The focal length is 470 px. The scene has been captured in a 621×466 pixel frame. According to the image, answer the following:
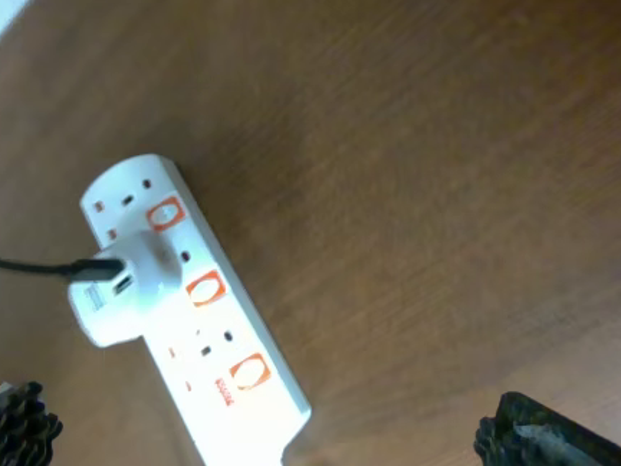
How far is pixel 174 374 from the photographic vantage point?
0.898ft

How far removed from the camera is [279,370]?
0.855 ft

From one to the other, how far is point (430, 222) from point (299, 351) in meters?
0.105

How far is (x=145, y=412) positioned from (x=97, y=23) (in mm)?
290

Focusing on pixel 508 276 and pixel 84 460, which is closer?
pixel 508 276

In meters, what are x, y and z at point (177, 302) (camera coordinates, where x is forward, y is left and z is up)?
(0.271, 0.079, -0.041)

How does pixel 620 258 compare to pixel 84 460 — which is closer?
pixel 620 258

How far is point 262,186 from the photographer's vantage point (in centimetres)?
29.2

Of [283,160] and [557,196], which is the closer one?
[557,196]

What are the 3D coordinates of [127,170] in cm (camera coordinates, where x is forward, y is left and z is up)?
(29.5, 11.9, 4.1)

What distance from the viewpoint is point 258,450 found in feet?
0.837

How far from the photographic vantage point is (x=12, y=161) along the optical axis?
0.368 metres

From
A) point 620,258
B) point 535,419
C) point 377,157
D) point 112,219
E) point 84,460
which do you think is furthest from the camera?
point 84,460

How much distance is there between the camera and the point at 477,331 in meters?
0.245

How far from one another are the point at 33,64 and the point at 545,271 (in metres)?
0.398

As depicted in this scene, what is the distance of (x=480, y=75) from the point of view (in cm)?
25.4

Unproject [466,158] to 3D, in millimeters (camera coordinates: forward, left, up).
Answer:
(253, -81, 39)

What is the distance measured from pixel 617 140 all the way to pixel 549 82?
4.2 cm

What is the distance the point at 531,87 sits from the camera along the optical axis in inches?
9.66

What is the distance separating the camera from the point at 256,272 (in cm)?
28.7

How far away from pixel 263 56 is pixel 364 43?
65mm

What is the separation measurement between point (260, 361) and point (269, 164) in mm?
119

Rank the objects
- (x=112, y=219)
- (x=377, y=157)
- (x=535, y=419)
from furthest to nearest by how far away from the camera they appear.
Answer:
(x=112, y=219), (x=377, y=157), (x=535, y=419)
